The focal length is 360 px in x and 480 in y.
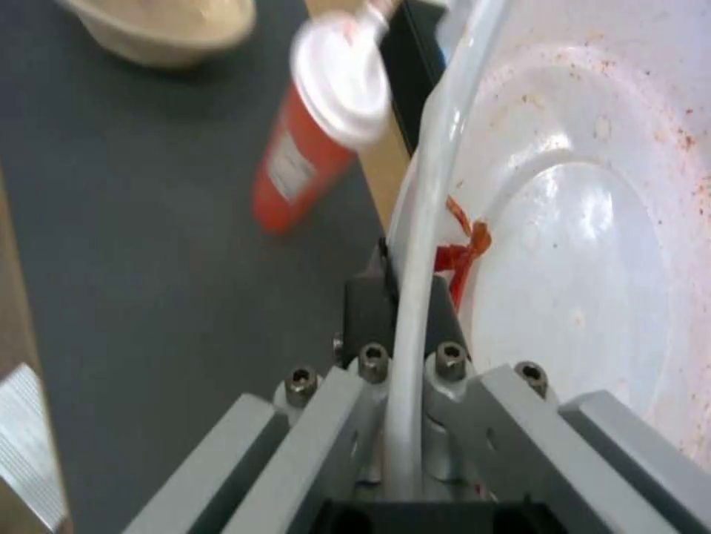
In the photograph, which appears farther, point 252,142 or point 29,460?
point 252,142

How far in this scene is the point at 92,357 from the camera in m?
0.311

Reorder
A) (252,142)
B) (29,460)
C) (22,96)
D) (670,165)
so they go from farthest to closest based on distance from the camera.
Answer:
(252,142) > (22,96) > (29,460) > (670,165)

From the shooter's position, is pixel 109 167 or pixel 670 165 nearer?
pixel 670 165

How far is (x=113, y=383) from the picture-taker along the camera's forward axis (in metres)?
0.314

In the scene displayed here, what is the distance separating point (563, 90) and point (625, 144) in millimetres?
39

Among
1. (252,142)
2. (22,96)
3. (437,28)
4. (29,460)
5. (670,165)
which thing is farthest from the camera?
(437,28)

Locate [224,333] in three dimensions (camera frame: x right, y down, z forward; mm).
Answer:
(-137, 52, 373)

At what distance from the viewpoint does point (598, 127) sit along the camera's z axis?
0.568 ft

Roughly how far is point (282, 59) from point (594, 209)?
1.487 ft

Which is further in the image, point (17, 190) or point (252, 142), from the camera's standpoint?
point (252, 142)

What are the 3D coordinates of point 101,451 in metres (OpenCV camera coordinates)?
(-0.211, 0.115, 0.297)

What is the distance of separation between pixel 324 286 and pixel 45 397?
0.272m

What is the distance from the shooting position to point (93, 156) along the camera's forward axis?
355 millimetres

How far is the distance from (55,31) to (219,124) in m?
0.168

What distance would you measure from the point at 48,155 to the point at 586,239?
0.440 meters

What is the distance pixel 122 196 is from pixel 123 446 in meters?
0.179

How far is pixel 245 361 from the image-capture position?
377mm

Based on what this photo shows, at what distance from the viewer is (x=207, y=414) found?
345mm

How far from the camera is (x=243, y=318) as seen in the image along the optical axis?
1.270 feet

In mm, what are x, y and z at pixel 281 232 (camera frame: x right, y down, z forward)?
(-91, -31, 439)

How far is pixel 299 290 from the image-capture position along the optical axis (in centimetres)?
43.1

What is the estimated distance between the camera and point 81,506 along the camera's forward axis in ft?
0.921
